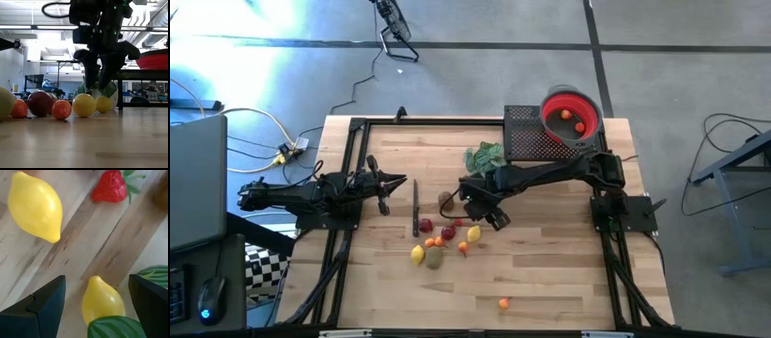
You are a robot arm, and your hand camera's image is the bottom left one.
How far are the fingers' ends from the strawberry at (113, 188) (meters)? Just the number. 0.081
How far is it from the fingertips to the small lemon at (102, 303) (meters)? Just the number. 0.040
